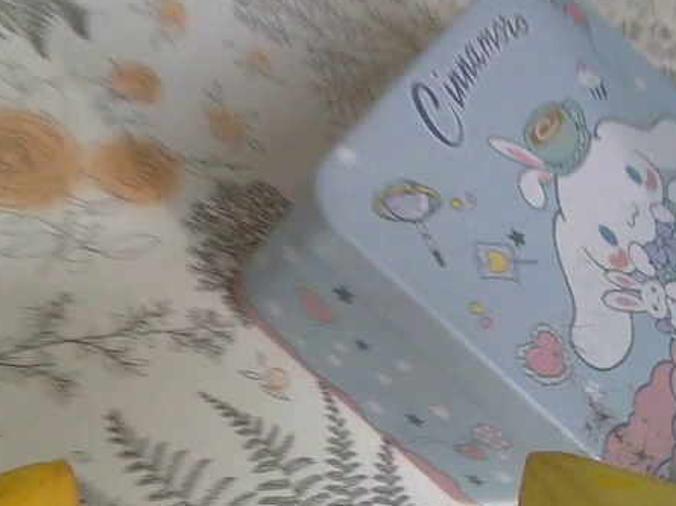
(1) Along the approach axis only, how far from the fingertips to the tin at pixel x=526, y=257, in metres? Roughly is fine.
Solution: Approx. 0.08 metres
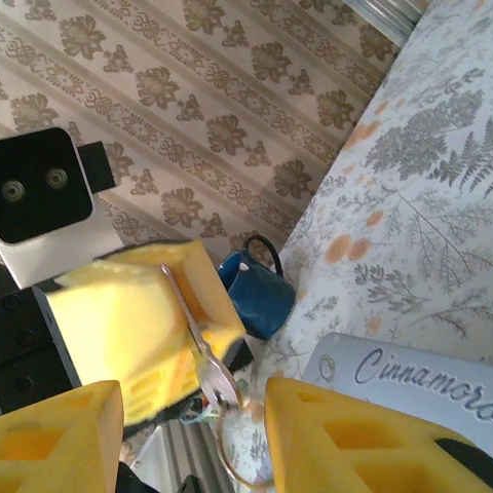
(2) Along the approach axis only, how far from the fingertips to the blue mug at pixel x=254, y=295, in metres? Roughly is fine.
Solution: Approx. 0.33 metres
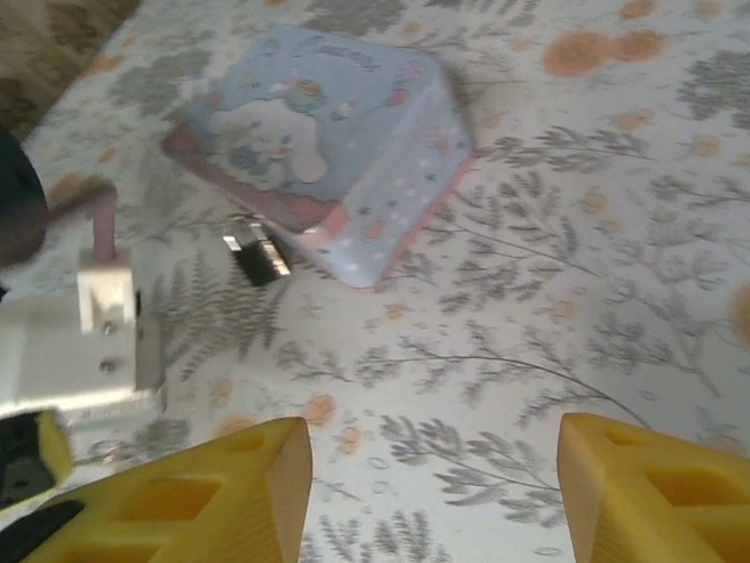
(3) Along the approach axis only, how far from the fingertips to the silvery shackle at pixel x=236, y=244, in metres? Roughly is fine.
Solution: Approx. 0.24 metres
